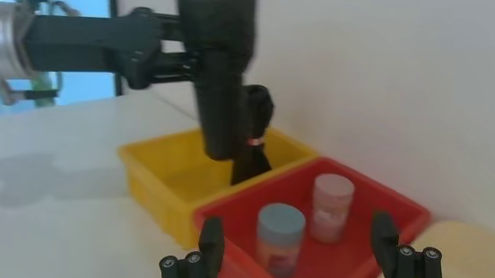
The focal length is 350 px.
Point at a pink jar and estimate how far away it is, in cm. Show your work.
Location: (334, 190)
Edge pixels: (328, 242), (335, 174)
Apparent size = √((335 − 328)² + (242 − 174)²) = 68 px
Real size ≈ 8.9 cm
Depth = focal length × real size ÷ apparent size = 350 × 8.9 ÷ 68 = 45.8 cm
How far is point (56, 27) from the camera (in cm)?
27.4
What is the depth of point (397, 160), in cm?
46.4
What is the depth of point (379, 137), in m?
0.475
